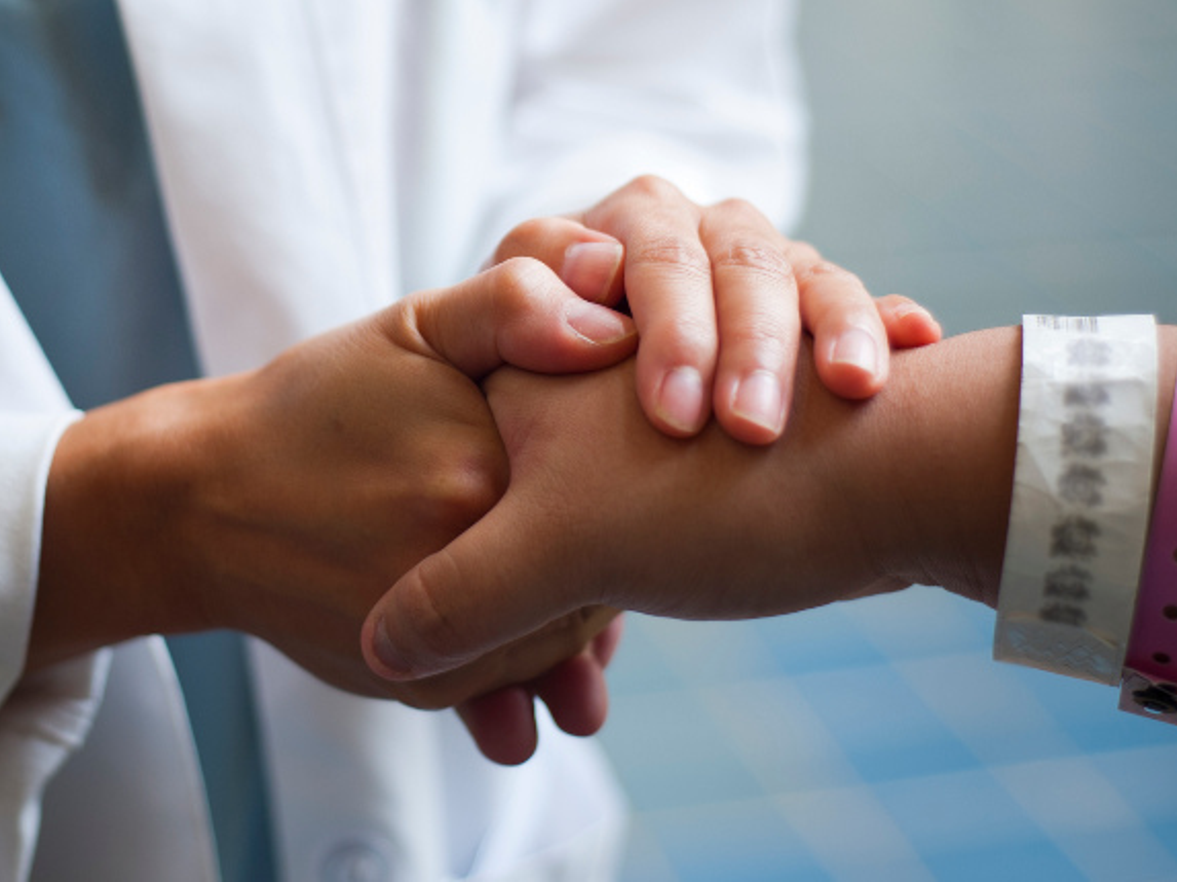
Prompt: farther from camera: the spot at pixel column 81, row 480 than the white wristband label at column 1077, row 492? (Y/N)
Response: Y

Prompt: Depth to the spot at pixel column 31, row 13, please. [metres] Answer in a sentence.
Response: From the viewpoint of this photo, the spot at pixel column 31, row 13 is 0.427 m away.

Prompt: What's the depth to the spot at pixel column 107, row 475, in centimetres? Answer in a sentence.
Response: The spot at pixel column 107, row 475 sits 39.0 cm from the camera.

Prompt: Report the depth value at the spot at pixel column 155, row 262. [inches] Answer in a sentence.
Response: Looking through the camera, the spot at pixel column 155, row 262 is about 18.1 in away.

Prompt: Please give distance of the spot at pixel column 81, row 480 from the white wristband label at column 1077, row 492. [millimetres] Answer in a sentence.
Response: The distance of the spot at pixel column 81, row 480 from the white wristband label at column 1077, row 492 is about 225 mm.

